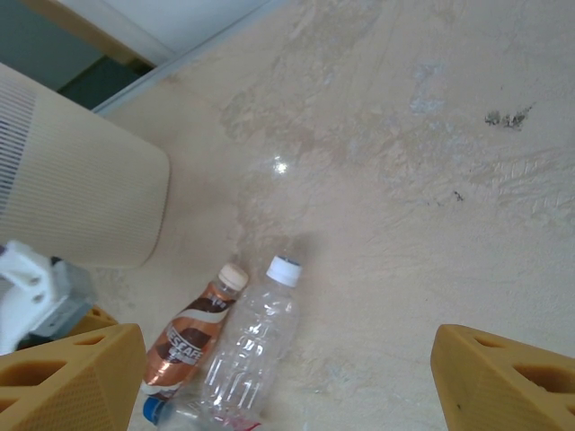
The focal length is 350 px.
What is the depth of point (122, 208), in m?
0.481
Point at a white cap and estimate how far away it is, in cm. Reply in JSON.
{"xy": [284, 269], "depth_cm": 33.5}
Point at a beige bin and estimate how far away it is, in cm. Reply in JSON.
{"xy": [84, 184], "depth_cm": 43.5}
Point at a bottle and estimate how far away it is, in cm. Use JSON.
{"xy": [189, 337], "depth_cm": 38.0}
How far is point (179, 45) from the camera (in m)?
0.713
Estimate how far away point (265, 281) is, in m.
0.376
